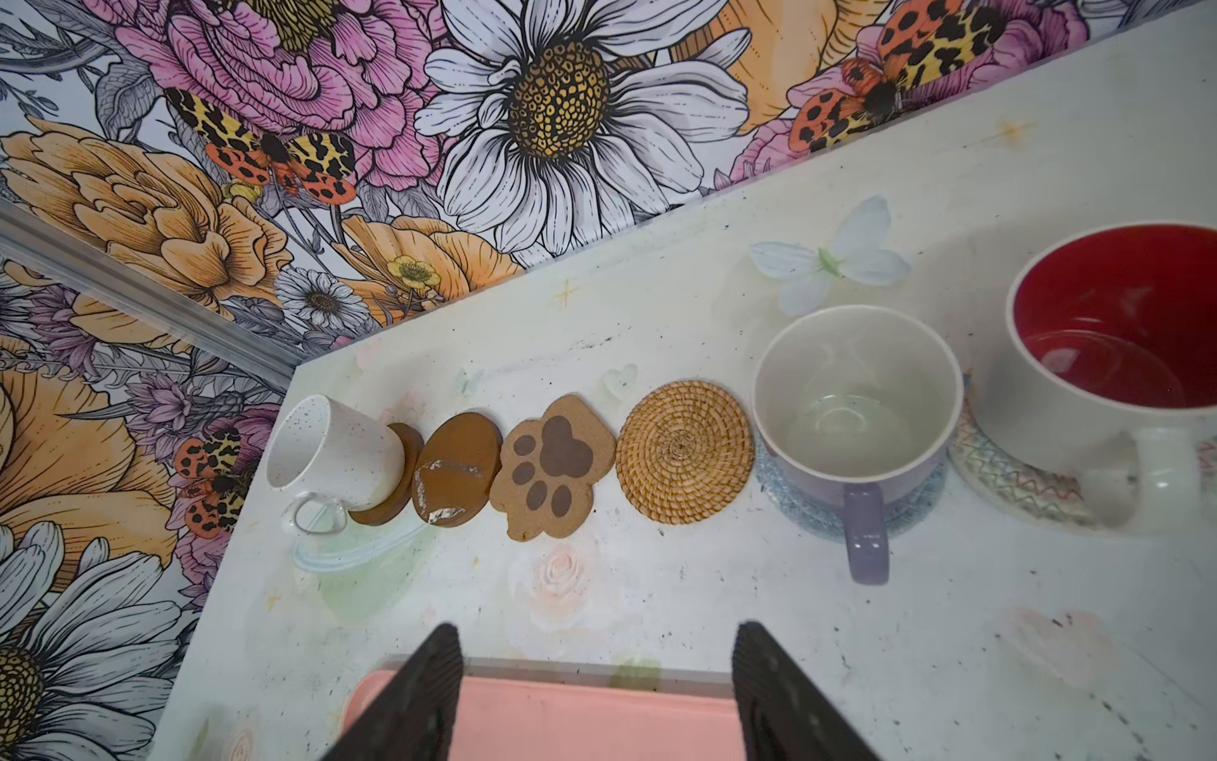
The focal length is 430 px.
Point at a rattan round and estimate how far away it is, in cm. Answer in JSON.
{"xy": [685, 451], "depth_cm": 32.2}
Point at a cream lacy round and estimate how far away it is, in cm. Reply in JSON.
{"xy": [1008, 474], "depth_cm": 22.9}
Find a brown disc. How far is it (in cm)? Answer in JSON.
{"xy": [395, 501], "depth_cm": 44.2}
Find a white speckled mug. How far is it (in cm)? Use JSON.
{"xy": [336, 448], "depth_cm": 38.2}
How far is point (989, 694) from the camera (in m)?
0.204
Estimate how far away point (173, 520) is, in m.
0.591
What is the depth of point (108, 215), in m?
0.499
